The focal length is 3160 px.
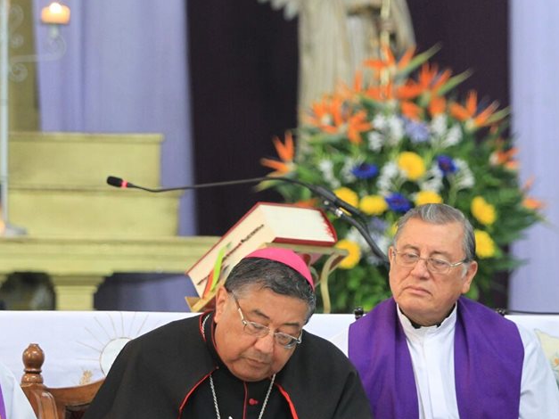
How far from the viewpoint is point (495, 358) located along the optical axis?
791 cm

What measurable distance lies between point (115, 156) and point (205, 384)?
7483 mm

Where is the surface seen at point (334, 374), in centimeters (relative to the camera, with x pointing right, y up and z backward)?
(12, -37, -710)

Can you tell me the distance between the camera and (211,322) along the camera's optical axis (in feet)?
23.4

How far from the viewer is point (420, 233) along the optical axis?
24.9 feet

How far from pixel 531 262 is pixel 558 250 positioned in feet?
0.54

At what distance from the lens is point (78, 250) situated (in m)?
12.9

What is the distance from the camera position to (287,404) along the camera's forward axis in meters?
7.06

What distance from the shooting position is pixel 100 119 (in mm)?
15496

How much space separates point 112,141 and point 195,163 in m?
1.42

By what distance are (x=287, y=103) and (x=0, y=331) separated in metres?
7.74

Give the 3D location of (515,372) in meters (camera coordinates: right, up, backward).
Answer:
(0.59, -0.41, -7.90)

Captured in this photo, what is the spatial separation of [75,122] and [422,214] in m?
7.85

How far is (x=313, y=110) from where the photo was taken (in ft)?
37.9

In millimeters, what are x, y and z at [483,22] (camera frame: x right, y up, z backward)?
(1043, 954, -16147)

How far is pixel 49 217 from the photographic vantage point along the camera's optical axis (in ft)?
45.5

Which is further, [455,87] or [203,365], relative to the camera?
[455,87]

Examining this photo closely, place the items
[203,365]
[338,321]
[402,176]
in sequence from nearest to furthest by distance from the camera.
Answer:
[203,365]
[338,321]
[402,176]

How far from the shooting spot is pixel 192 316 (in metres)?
7.52

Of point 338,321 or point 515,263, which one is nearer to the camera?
point 338,321

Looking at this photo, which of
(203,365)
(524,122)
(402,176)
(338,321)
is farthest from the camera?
(524,122)

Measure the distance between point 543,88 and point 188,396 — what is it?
9.09 meters

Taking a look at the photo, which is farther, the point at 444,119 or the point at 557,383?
the point at 444,119
